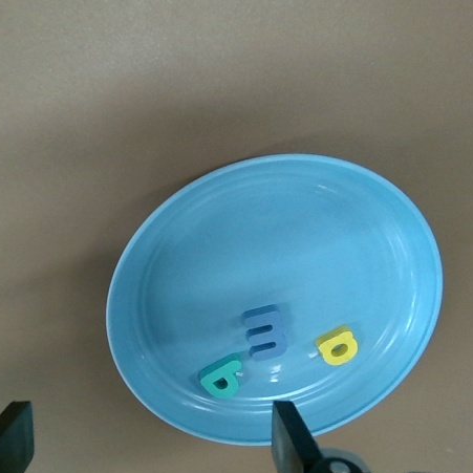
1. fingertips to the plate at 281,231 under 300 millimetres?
Yes
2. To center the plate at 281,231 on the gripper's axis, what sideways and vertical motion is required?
70 millimetres to the right, then 70 millimetres up
